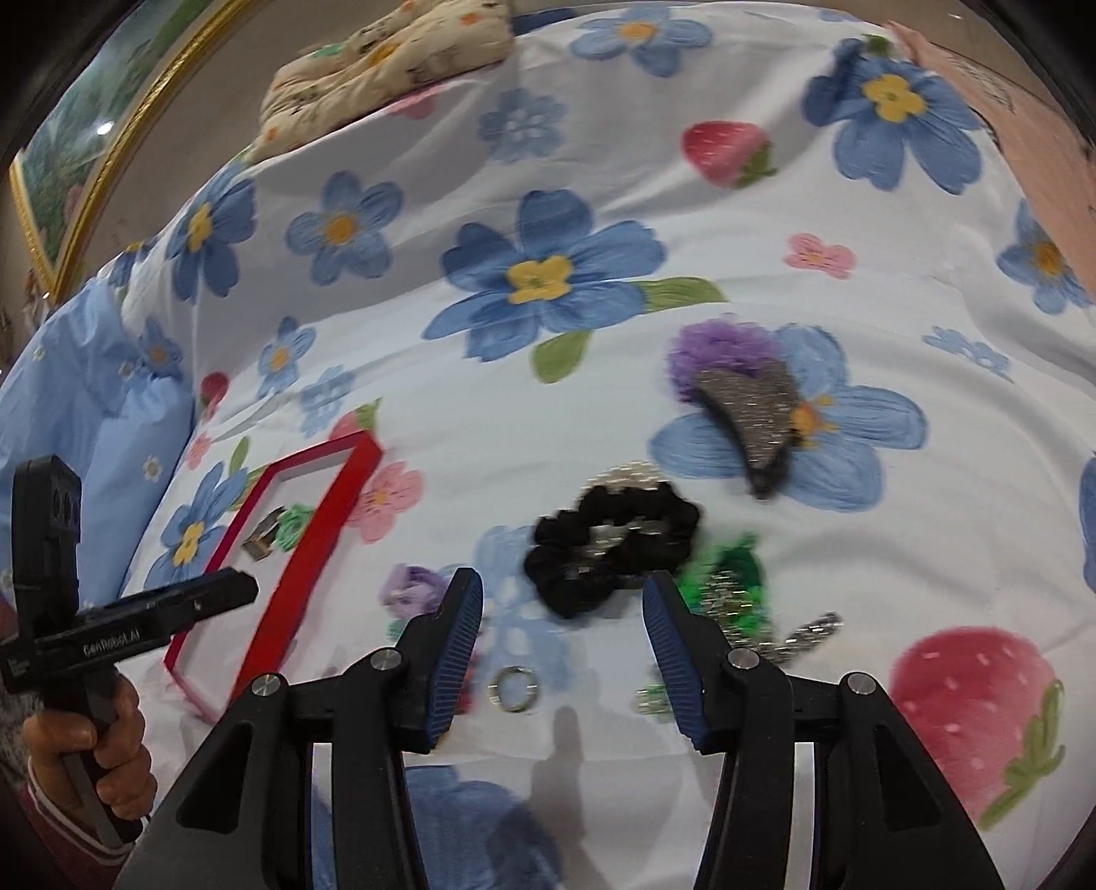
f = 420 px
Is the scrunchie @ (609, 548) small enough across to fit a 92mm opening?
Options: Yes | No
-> Yes
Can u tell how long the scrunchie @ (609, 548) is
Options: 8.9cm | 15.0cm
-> 8.9cm
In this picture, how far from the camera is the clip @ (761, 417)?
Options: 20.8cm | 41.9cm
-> 20.8cm
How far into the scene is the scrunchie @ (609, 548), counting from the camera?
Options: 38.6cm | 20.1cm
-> 20.1cm
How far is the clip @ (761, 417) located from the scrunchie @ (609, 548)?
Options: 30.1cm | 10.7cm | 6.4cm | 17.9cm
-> 10.7cm
